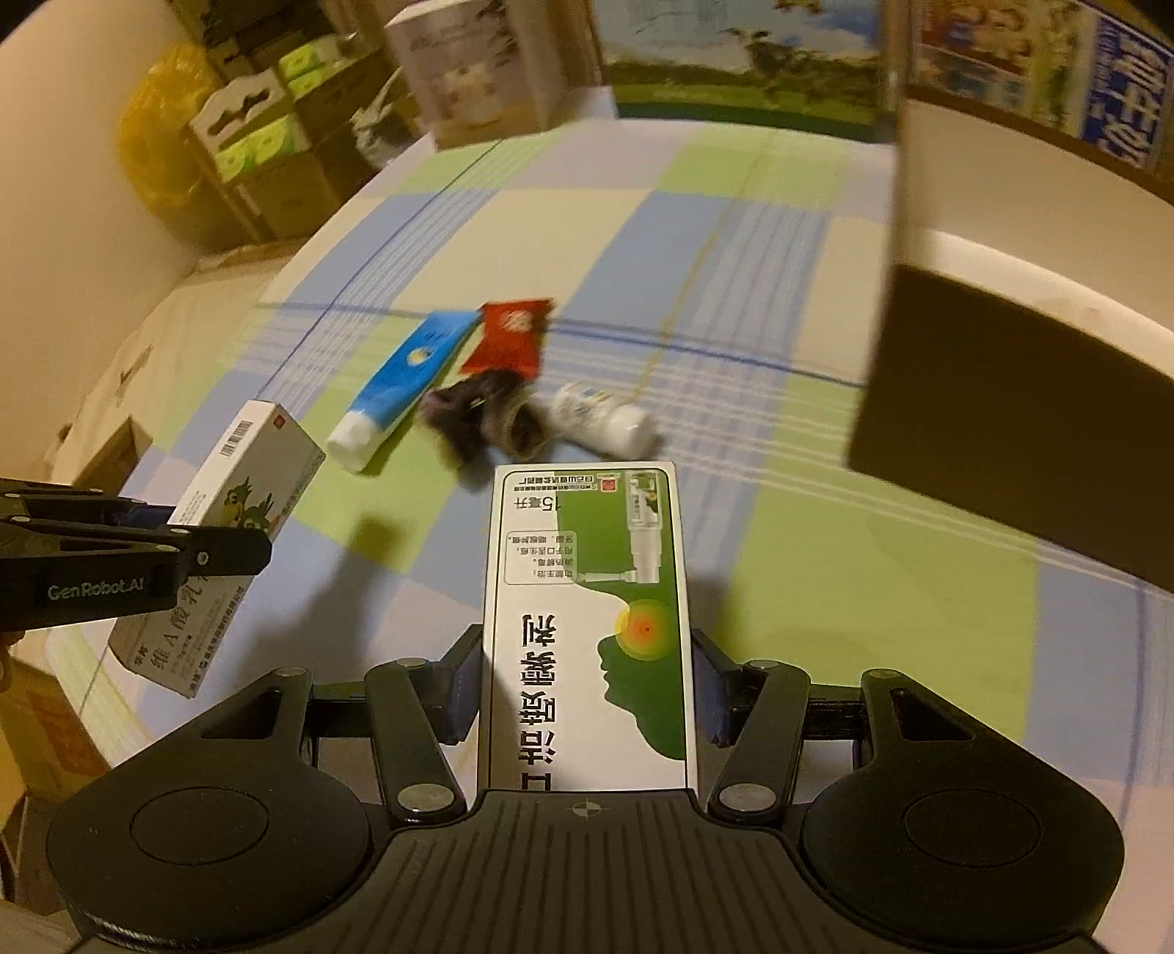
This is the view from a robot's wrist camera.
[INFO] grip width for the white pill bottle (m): 0.028
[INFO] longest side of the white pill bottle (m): 0.054
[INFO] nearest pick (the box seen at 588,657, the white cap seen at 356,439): box
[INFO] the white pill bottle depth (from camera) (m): 0.254
